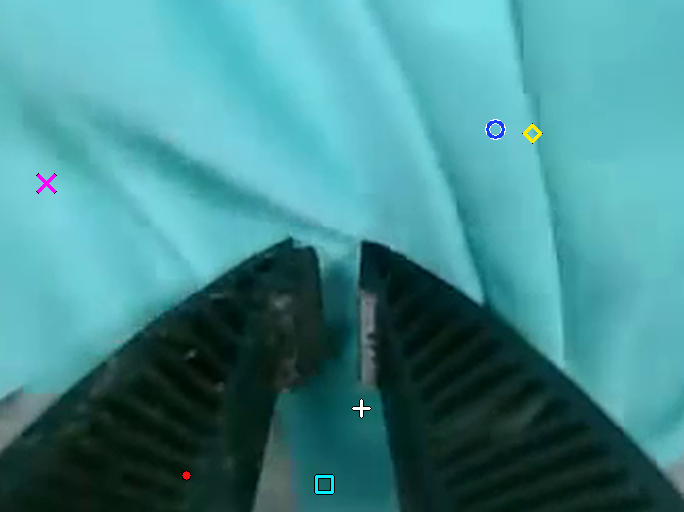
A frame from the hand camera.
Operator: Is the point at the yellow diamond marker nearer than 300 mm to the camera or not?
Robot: Yes
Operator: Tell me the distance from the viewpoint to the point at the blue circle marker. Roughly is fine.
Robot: 121 mm
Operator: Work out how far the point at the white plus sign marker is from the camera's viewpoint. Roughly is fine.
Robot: 138 mm
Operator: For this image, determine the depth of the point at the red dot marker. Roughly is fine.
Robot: 94 mm
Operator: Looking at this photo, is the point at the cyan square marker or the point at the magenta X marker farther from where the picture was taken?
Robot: The point at the cyan square marker
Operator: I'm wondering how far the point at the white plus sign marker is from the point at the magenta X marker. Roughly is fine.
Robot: 53 mm
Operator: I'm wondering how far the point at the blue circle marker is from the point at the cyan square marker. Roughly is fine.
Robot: 60 mm
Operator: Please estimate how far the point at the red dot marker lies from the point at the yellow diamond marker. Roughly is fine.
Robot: 61 mm
